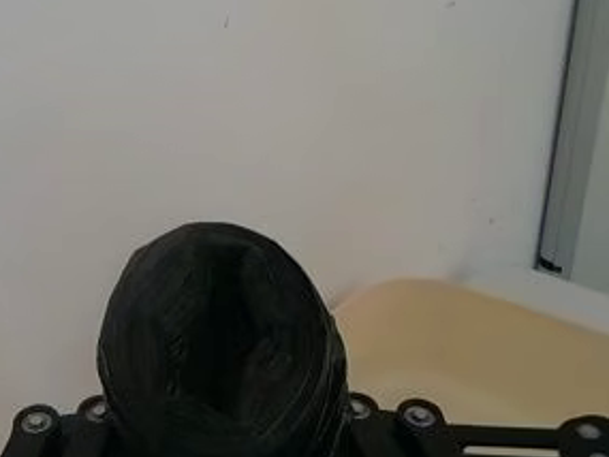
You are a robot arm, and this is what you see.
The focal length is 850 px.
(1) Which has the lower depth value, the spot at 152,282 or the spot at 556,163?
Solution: Of the spot at 152,282 and the spot at 556,163, the lower depth value goes to the spot at 152,282.
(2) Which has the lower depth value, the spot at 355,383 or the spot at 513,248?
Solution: Of the spot at 355,383 and the spot at 513,248, the lower depth value goes to the spot at 355,383.
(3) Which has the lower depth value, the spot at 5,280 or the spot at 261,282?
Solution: Of the spot at 5,280 and the spot at 261,282, the lower depth value goes to the spot at 261,282.
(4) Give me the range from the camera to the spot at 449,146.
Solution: The distance between the camera and the spot at 449,146 comes out to 621 mm.
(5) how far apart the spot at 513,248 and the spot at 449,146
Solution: The actual distance between the spot at 513,248 and the spot at 449,146 is close to 243 mm.
